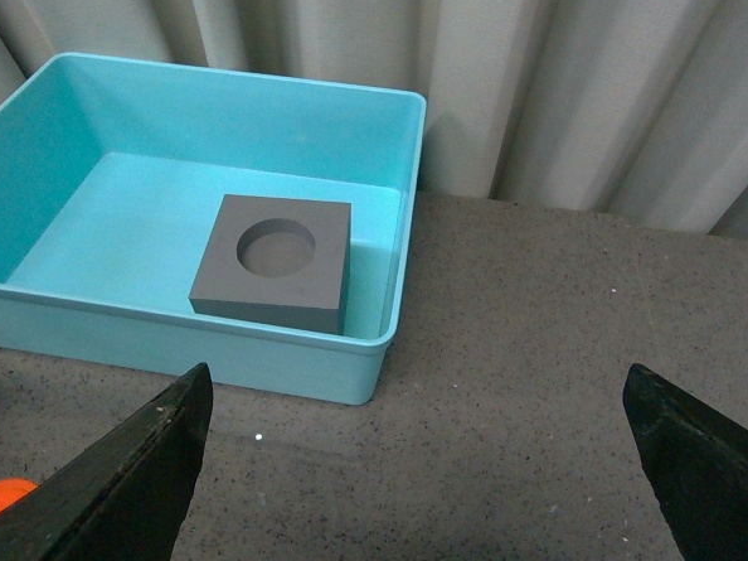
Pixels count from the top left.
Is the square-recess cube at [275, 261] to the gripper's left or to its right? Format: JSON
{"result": "left"}

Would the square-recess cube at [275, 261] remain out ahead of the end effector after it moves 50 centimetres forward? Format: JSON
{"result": false}

